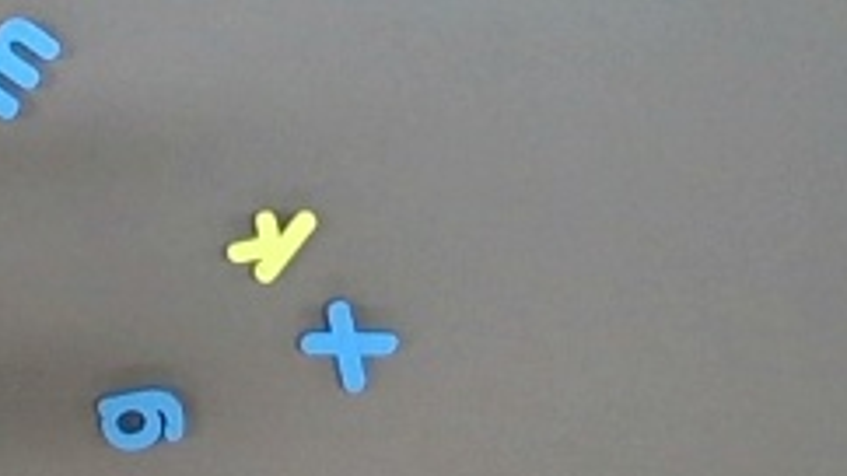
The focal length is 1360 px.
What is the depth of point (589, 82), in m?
0.526
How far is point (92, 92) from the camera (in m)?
0.524
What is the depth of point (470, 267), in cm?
53.9
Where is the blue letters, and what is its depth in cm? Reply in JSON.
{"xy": [138, 418], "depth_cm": 54.6}
